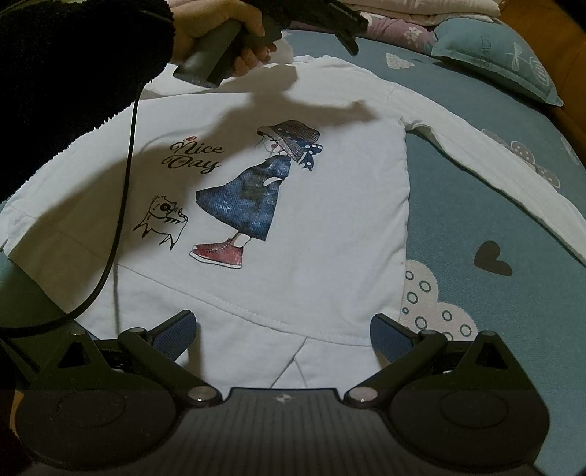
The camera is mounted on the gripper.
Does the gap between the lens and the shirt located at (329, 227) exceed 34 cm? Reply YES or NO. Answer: NO
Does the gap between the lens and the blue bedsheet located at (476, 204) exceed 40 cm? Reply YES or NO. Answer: NO
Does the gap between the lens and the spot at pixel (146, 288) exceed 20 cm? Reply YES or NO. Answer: NO
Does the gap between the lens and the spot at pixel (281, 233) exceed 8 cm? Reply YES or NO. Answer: YES
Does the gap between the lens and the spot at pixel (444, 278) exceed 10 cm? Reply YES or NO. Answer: YES
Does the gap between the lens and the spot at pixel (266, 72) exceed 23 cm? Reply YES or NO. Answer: YES
